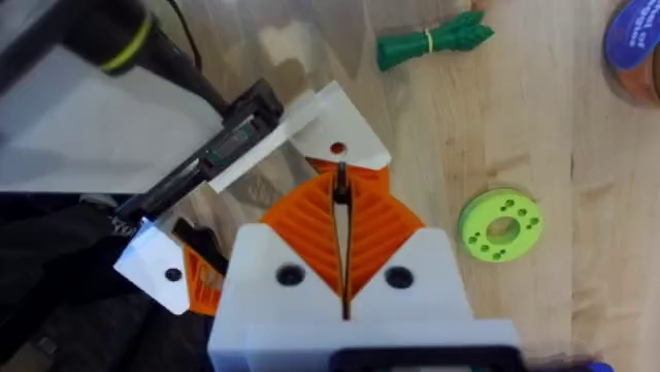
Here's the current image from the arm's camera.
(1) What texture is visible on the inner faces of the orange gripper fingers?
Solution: Slanted parallel ridges
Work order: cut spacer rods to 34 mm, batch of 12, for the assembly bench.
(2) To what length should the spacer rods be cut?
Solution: 34 mm
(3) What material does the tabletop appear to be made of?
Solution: It appears to be made of wood.
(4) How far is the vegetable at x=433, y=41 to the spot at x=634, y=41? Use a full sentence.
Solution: The spot at x=634, y=41 lies at a distance from the vegetable at x=433, y=41 of about 16.3 centimetres.
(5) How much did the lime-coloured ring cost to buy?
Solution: The photo doesn't show its price, so I can't tell.
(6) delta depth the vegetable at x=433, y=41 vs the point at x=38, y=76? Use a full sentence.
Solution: How much farther the vegetable at x=433, y=41 is than the point at x=38, y=76 from the camera: 24.0 centimetres.
